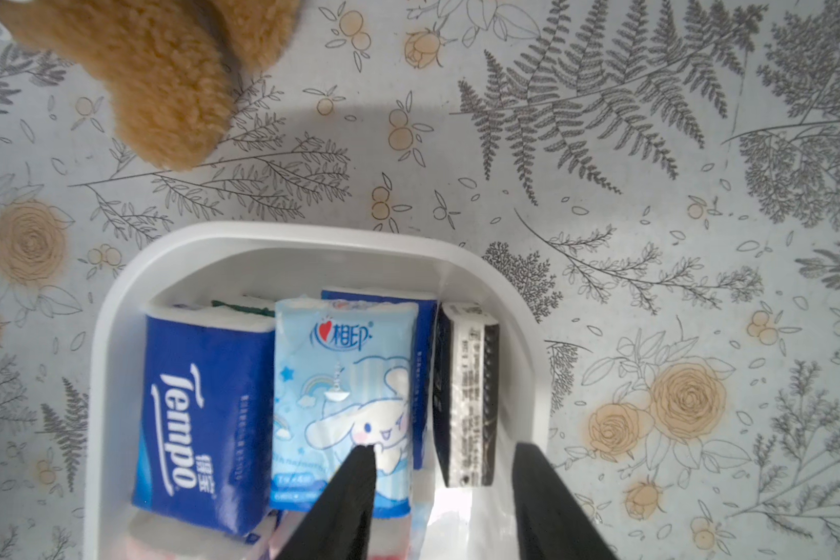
To line up with the gripper, the brown plush dog must be moved to the right in this image.
compared to the white storage box located at (116, 306), the black packet is more to the right in this shot.
the on-screen vertical direction for getting the black packet to the brown plush dog is up
Along the image's vertical axis, the white storage box located at (116, 306) is displaced from the brown plush dog in this direction: down.
